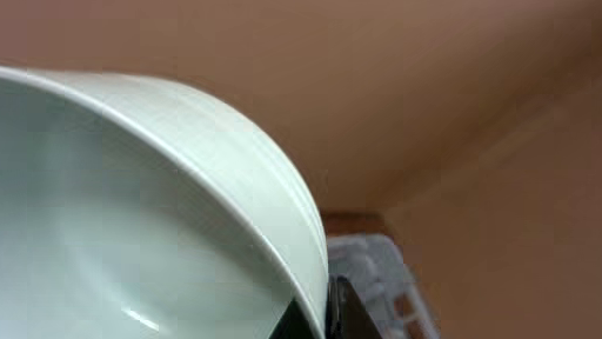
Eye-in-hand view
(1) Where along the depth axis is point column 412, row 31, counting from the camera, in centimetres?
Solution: I'd say 30.8 cm.
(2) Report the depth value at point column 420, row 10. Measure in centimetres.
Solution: About 29.0 cm from the camera.
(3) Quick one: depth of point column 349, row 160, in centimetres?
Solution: I'd estimate 47.3 cm.
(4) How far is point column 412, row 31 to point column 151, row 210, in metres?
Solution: Somewhere around 0.264 m.
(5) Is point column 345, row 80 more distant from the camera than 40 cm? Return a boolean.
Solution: False
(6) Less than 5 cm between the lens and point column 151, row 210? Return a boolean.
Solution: False
